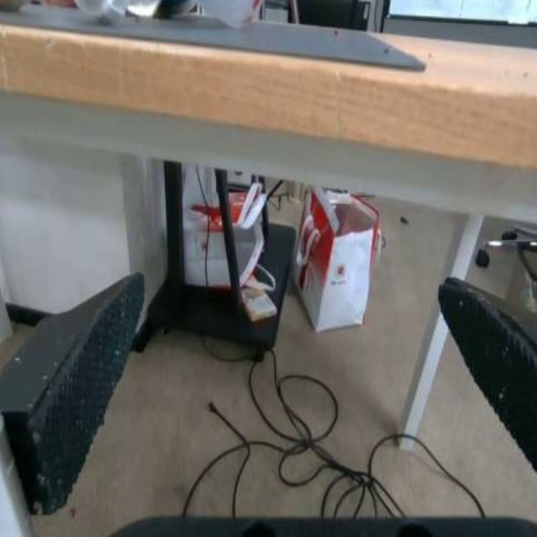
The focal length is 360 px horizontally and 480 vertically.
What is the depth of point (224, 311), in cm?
121.1
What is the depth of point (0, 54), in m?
0.168
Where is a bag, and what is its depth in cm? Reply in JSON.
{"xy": [339, 236], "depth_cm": 116.4}
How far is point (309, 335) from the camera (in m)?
1.285
